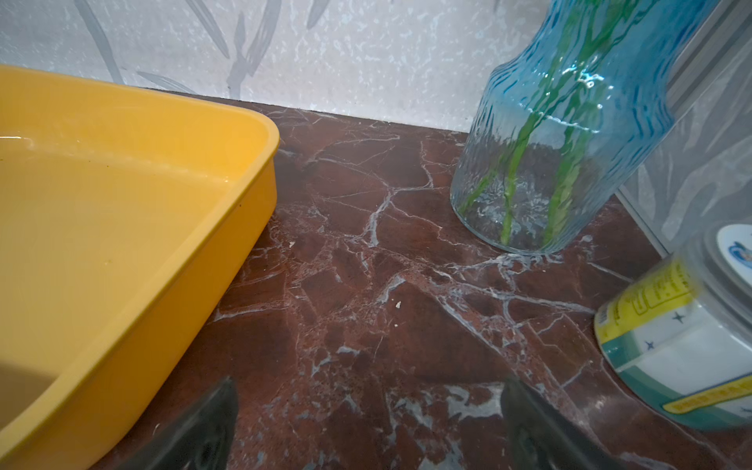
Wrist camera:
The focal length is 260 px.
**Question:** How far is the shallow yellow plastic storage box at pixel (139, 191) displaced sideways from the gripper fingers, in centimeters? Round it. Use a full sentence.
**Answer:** Centering the tool tip on the shallow yellow plastic storage box at pixel (139, 191) calls for a sideways translation of 22 cm left.

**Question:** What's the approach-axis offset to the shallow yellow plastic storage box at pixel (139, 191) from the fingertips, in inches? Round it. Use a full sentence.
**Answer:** Looking down the gripper's axis, the fingertips are behind the shallow yellow plastic storage box at pixel (139, 191) by 7 in.

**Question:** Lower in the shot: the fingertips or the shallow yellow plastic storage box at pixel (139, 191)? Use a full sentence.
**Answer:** The fingertips are lower in the shot.

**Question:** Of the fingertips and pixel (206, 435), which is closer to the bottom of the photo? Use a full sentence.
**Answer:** Pixel (206, 435) is nearer the bottom of the photo than the fingertips.

